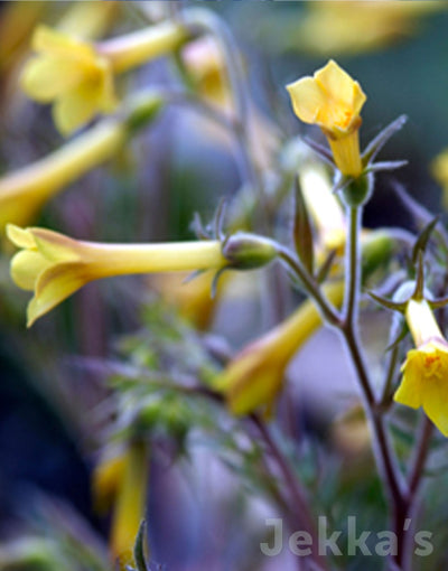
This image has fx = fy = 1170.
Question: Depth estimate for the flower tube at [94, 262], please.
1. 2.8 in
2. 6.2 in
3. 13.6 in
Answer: 2

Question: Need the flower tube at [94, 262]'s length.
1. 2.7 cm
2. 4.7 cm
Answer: 1

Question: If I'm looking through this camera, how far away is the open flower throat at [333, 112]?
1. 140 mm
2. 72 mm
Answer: 1

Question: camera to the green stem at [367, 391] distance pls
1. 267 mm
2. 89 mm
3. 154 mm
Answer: 3

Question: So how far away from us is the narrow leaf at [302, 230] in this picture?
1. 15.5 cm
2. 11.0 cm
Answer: 1

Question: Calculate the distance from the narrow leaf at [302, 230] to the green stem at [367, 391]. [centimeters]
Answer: 2.3 cm.

